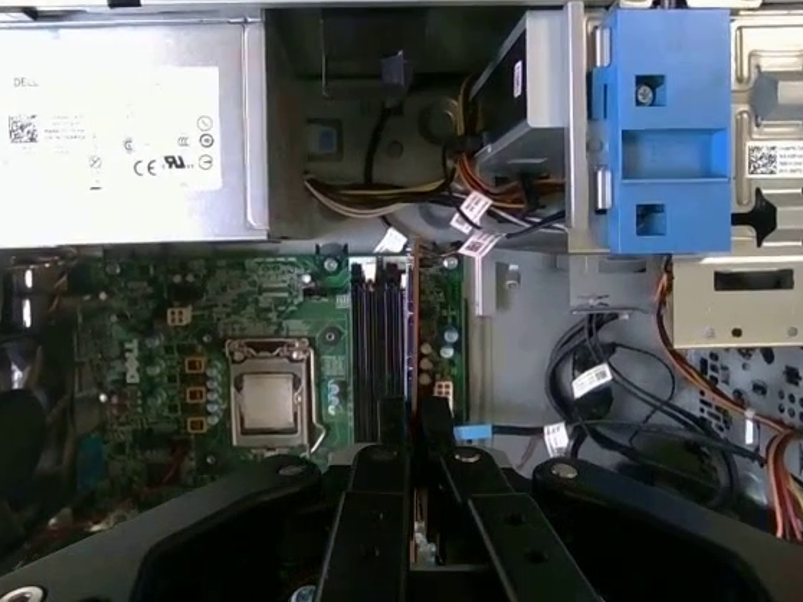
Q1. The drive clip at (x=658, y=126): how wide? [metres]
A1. 0.046 m

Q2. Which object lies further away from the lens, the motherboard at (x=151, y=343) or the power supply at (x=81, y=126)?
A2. the motherboard

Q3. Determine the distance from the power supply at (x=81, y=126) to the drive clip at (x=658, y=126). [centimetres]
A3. 19.9 cm

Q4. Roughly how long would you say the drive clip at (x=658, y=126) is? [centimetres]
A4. 8.1 cm

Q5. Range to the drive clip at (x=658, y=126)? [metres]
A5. 0.189 m

